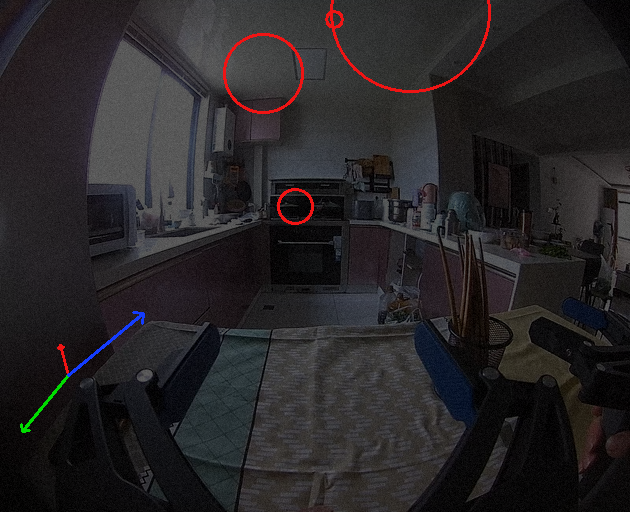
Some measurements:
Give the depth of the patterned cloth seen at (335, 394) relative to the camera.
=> around 10.7 inches
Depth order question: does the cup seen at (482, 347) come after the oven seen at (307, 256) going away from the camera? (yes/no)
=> no
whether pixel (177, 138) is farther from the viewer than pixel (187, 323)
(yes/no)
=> yes
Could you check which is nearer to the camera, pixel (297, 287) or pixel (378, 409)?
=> pixel (378, 409)
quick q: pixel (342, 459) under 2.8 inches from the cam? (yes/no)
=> no
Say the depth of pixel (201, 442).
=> around 6.8 inches
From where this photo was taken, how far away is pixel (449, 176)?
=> around 68.4 inches
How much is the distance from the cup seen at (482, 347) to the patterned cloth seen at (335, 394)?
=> around 7.4 inches
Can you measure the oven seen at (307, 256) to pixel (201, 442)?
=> around 94.1 inches
